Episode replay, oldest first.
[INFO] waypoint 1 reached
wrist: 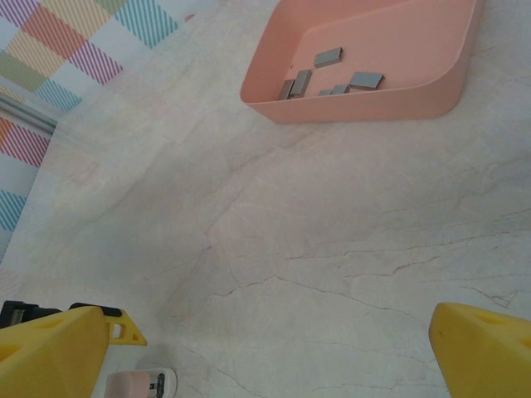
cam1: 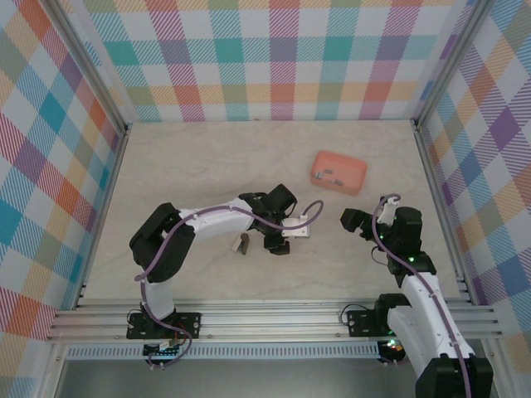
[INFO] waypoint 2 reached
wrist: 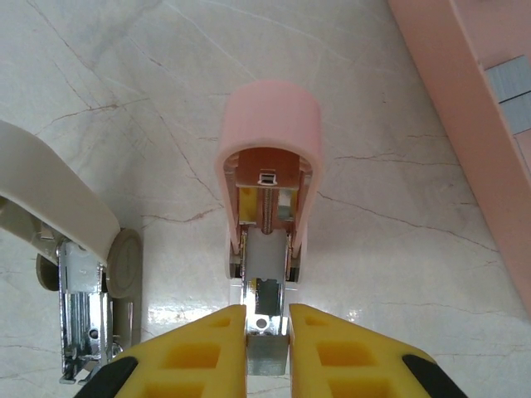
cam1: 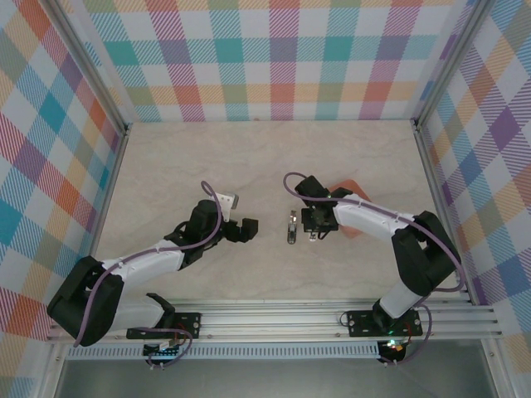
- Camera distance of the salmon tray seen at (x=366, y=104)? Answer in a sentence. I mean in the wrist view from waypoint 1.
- The distance from the camera to the salmon tray seen at (x=366, y=104) is 229 millimetres.
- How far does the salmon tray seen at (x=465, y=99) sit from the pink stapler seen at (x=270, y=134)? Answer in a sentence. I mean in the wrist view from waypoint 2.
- Measured point to point, the pink stapler seen at (x=270, y=134) and the salmon tray seen at (x=465, y=99) are 67 millimetres apart.
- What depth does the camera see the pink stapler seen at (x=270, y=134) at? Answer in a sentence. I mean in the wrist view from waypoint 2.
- The distance from the camera to the pink stapler seen at (x=270, y=134) is 59 millimetres.
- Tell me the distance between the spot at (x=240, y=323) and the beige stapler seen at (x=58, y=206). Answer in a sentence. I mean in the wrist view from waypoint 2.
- A string stretched from the spot at (x=240, y=323) to the beige stapler seen at (x=58, y=206) would measure 56 millimetres.
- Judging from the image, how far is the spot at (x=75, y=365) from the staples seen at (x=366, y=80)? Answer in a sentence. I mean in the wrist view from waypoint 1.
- From the spot at (x=75, y=365) to the staples seen at (x=366, y=80) it is 269 millimetres.
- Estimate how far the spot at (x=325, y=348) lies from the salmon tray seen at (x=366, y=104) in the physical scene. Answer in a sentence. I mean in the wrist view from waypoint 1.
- From the salmon tray seen at (x=366, y=104) to the spot at (x=325, y=348) it is 168 millimetres.
